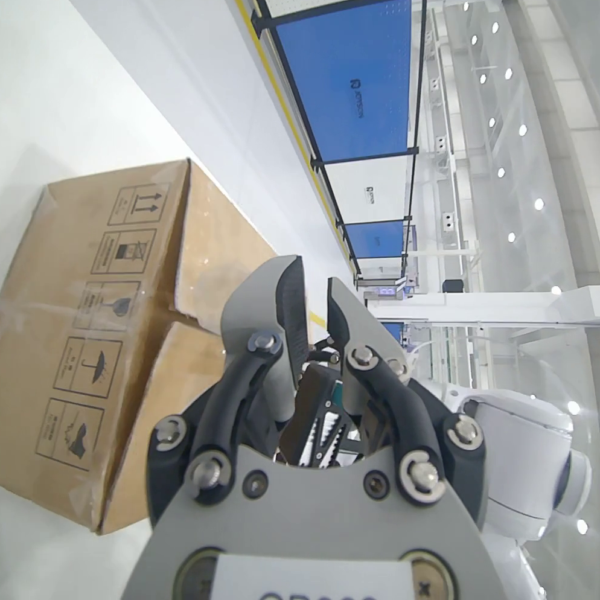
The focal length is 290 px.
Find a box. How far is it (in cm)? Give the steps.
Location: (74, 325)
Edge pixels: (31, 500), (188, 160)
Span in the image = sqrt((188 - 31)**2 + (500 - 160)**2) = 374 px
Actual span ~ 23.0 cm
Distance = focal length * actual span / span in the image = 290 * 23.0 / 374 = 17.8 cm
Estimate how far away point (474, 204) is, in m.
6.45
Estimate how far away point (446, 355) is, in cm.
700.8
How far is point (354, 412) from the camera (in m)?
0.09
